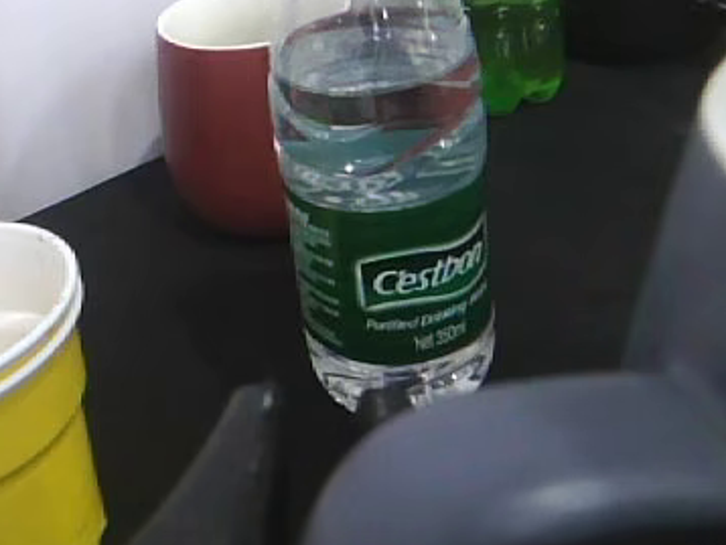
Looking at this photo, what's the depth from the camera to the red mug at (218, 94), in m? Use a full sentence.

The red mug at (218, 94) sits 0.36m from the camera.

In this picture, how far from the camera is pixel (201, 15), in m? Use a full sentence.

The z-distance from the camera to pixel (201, 15) is 0.40m.

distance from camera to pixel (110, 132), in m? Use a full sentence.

In camera coordinates, pixel (110, 132) has a depth of 0.44m.

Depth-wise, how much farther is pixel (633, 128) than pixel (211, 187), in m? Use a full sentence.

The distance from the camera to pixel (633, 128) exceeds that to pixel (211, 187) by 0.06m.

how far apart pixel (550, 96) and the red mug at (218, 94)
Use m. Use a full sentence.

The distance of pixel (550, 96) from the red mug at (218, 94) is about 0.18m.

